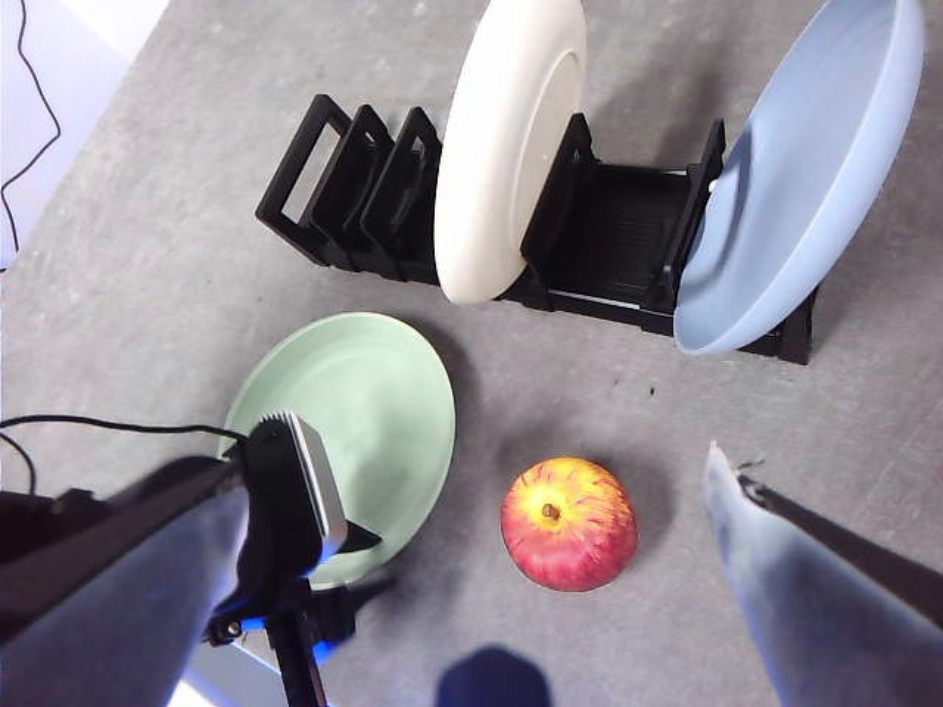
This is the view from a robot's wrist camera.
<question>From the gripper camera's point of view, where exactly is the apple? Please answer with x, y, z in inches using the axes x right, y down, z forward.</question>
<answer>(1.8, 3.5, 13.6)</answer>
